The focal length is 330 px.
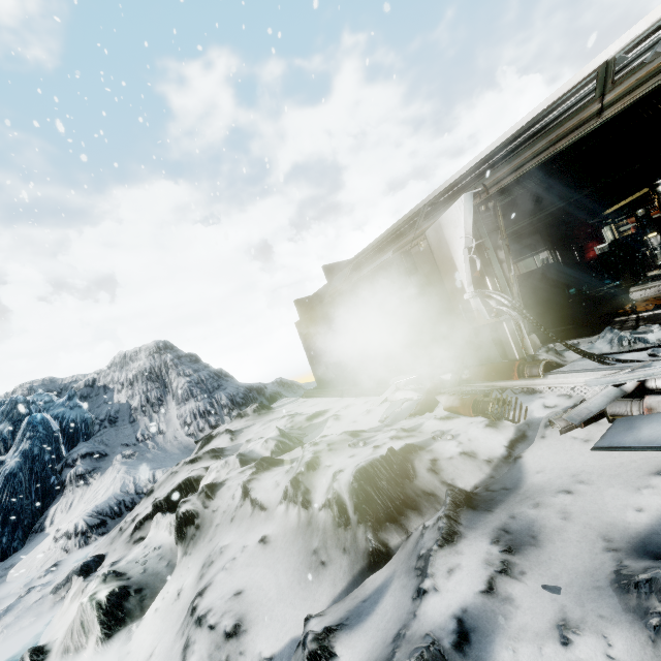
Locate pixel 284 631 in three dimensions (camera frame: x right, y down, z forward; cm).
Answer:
(-38, 251, 276)

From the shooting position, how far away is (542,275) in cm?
1280

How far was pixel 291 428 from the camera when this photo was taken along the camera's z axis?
8.28 m

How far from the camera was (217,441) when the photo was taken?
9.85 meters

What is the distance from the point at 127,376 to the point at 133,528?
10568mm

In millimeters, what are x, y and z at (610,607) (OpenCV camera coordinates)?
(1290, 1276, 1521)

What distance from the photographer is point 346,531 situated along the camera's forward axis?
126 inches

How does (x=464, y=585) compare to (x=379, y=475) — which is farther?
(x=379, y=475)

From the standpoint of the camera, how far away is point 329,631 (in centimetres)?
218

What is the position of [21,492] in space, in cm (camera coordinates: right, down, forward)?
(-932, 487, 995)

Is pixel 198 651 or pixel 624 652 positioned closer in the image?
pixel 624 652

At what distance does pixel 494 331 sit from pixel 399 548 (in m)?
4.08

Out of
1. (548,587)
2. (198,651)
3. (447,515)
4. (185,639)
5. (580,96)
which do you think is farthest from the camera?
(580,96)

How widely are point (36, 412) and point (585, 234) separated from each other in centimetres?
2271

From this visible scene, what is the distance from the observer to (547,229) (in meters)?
12.5

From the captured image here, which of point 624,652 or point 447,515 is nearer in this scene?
point 624,652

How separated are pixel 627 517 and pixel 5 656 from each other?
26.4ft

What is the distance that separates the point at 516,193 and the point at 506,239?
19.4ft

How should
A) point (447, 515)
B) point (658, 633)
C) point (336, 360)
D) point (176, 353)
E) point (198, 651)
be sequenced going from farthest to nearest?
point (176, 353) → point (336, 360) → point (198, 651) → point (447, 515) → point (658, 633)

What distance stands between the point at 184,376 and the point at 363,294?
10.2 metres

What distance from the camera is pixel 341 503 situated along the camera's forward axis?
331cm

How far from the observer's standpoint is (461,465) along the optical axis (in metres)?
3.54

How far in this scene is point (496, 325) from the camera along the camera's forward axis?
18.7ft
